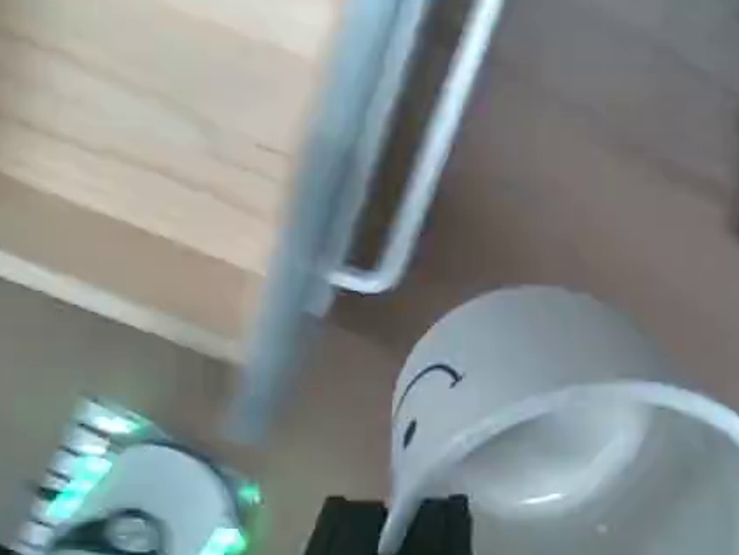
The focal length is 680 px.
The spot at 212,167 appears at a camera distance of 41.0 cm.
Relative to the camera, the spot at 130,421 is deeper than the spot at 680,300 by 16.1 cm.
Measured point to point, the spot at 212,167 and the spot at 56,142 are 9.6 cm apart.
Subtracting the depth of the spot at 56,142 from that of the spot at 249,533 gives 31.7 cm.
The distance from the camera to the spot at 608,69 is 51.1 cm.
